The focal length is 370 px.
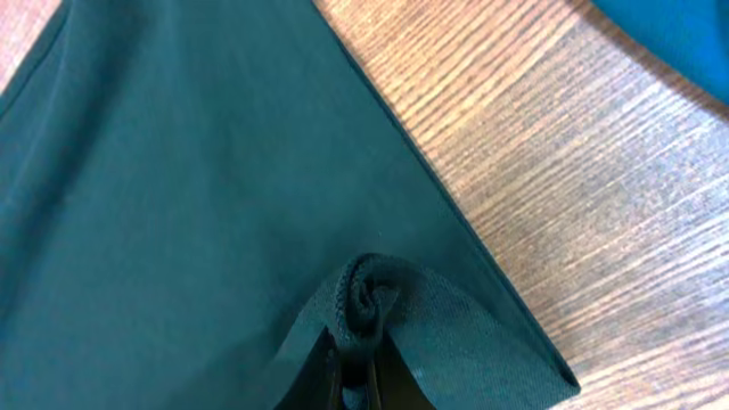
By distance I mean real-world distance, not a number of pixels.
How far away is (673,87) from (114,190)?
0.250 metres

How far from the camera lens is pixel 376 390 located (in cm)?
6.1

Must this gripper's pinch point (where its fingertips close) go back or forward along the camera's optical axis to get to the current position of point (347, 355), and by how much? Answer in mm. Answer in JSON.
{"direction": "back", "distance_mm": 20}

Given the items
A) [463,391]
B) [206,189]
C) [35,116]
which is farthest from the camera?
[35,116]

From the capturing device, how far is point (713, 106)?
113mm

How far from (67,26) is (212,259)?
151 millimetres

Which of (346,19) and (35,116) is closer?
(346,19)

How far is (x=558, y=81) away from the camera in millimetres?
127

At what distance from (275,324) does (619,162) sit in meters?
0.155

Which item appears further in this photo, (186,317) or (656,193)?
(186,317)

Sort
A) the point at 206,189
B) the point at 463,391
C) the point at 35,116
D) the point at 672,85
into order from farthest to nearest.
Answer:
the point at 35,116, the point at 206,189, the point at 463,391, the point at 672,85

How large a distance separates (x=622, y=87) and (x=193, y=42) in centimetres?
17.9

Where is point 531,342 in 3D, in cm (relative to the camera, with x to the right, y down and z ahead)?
(6.1, 4.9, 13.1)

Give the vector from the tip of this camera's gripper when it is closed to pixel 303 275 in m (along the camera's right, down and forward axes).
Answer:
(-0.026, -0.003, 0.072)

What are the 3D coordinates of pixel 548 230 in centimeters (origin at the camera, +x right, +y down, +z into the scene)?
(6.6, 0.9, 13.0)

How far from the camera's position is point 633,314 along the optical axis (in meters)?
0.122

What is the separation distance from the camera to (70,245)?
0.214 metres

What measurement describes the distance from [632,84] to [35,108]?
0.300 meters

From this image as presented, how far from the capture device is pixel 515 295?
13.3 cm

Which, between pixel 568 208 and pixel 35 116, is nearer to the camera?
pixel 568 208

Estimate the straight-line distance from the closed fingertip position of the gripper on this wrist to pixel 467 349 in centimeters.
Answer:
5.7

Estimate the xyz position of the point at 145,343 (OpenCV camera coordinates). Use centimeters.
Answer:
(-11.8, 7.6, 20.0)

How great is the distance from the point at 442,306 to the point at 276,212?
8.2 centimetres

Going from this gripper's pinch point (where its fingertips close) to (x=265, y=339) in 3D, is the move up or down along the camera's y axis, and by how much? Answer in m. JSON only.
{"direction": "down", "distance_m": 0.031}

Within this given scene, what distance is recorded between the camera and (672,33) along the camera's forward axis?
10.9 cm

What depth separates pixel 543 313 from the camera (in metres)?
0.131

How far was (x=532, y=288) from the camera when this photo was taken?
13.2 cm
